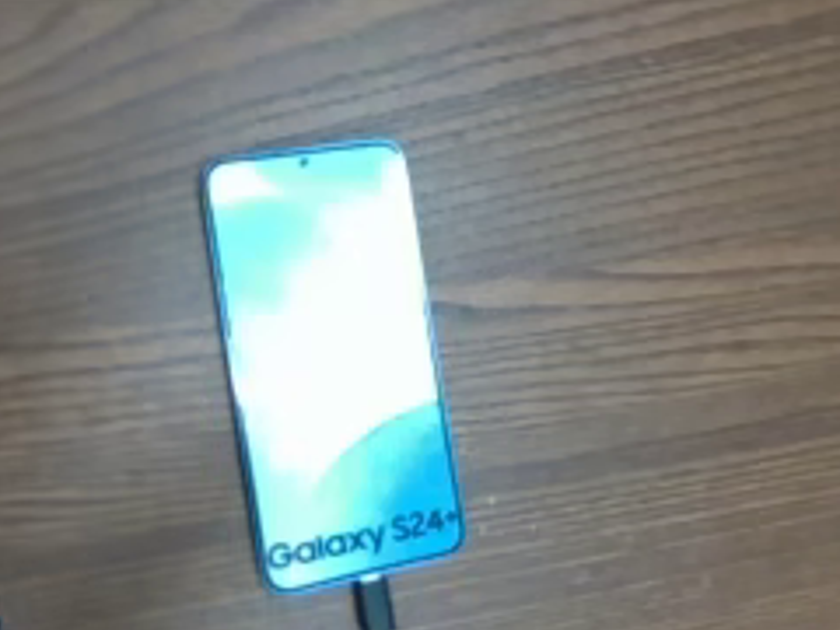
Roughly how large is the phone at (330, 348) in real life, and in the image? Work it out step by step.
Actual span ≈ 15.8 cm
Opposite edges: (300, 147), (365, 572)
Apparent span = √((365 - 300)² + (572 - 147)²) = 430 px
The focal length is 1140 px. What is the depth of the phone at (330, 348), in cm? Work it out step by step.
Distance = focal length · actual span / apparent span = 1140 · 15.8 / 430 = 41.9 cm
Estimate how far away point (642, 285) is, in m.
0.473
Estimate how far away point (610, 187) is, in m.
0.474
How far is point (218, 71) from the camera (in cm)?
42.8
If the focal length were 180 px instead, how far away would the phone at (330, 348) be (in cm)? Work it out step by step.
Distance = focal length · actual span / apparent span = 180 · 15.8 / 430 = 6.6 cm
